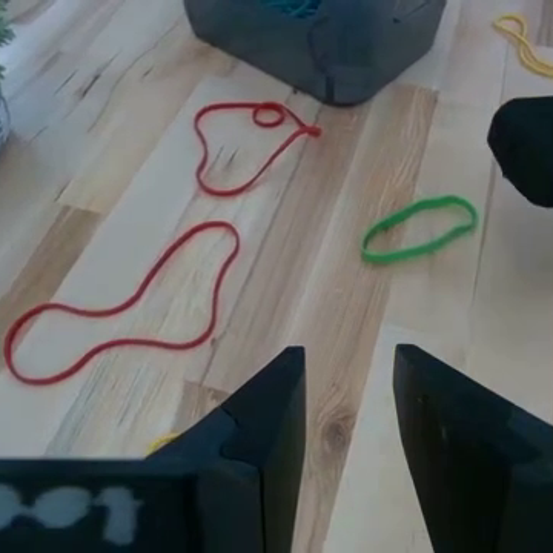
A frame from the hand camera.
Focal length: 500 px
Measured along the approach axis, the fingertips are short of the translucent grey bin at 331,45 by 25.4 cm.
